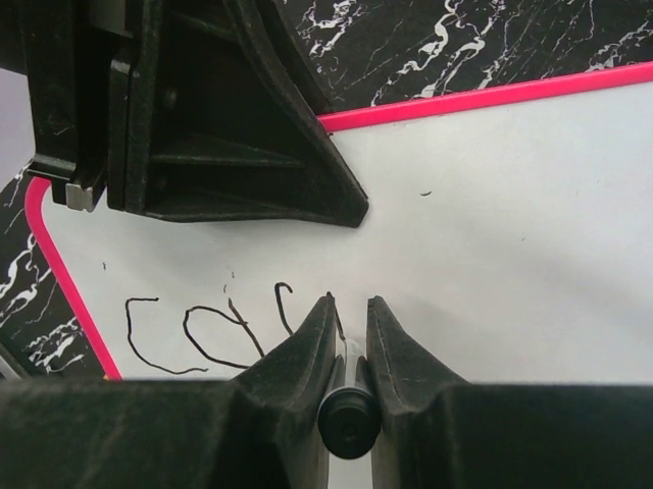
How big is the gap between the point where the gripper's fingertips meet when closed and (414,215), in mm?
48

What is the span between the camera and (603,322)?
0.583ft

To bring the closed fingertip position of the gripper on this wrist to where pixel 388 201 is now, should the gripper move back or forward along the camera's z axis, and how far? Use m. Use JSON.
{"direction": "forward", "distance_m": 0.019}

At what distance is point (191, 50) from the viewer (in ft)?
0.38

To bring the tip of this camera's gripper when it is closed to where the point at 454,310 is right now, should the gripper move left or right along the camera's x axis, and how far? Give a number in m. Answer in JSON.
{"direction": "right", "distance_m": 0.052}

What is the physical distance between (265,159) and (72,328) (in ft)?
1.36

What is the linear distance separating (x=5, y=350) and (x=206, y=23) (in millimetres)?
505

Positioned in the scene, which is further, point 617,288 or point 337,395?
point 617,288

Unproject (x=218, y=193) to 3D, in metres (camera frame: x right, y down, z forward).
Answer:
(-0.036, -0.017, 0.153)

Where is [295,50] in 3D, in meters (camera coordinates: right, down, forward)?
(-0.010, -0.064, 0.147)

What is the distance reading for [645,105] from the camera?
0.14 meters

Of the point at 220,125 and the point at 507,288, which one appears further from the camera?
the point at 507,288

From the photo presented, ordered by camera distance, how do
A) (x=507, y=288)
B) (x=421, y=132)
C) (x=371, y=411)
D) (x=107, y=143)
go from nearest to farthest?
(x=371, y=411), (x=107, y=143), (x=421, y=132), (x=507, y=288)

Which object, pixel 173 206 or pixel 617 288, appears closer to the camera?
pixel 173 206

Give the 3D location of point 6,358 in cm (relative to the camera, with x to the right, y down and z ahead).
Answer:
(-32.6, 11.6, 47.0)

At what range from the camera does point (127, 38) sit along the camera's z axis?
109mm

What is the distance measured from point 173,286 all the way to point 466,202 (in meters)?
0.13

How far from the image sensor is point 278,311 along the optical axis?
19.5cm

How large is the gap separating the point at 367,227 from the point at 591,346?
4.37 inches

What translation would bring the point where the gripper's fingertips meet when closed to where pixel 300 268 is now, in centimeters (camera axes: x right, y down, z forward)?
(-1.3, -0.9, 3.6)

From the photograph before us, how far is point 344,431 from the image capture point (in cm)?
9.0

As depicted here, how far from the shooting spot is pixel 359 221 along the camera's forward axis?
0.17 meters

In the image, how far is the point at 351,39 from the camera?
517 mm

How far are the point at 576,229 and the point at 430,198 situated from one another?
0.191 ft

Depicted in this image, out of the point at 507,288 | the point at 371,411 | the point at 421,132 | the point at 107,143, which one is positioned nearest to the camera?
the point at 371,411

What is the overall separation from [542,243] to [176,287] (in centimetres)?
15.4

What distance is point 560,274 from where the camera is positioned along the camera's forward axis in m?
0.17
